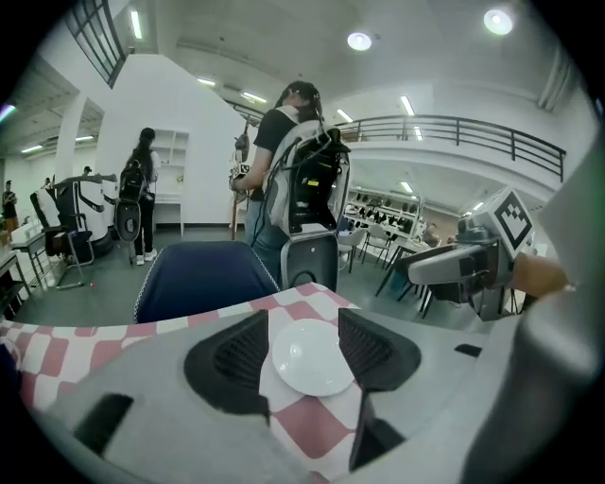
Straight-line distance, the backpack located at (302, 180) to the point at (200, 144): 2.97 m.
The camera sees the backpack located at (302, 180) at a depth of 0.51 m.
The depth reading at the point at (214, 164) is 2.39 m.
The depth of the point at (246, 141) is 1.11 m.
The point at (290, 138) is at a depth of 0.43 m.
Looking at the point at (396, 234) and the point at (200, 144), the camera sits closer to the point at (200, 144).
